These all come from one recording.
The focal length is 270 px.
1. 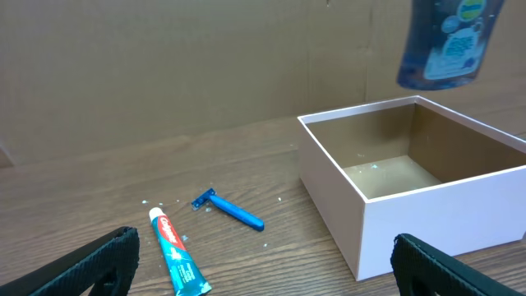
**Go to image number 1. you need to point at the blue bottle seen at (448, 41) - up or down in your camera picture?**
Up.

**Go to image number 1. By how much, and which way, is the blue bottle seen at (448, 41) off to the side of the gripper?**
Right by 17.7 centimeters.

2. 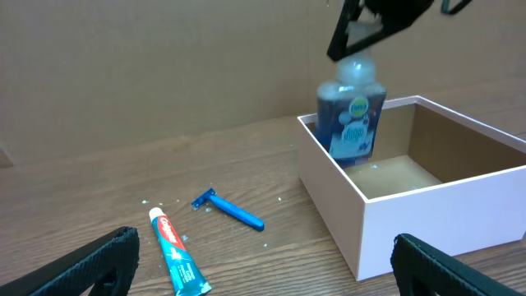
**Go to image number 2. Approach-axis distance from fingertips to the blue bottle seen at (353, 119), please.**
22.0 centimeters.

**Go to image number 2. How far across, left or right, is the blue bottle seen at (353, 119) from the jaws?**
Right by 10.3 centimeters.

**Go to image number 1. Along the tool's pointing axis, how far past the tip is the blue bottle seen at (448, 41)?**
20.2 centimeters.

